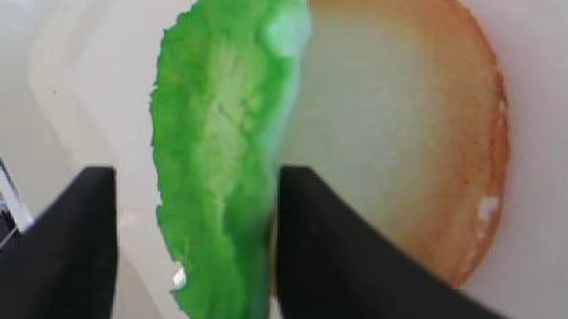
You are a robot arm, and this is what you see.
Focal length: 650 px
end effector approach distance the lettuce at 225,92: 0.9 cm
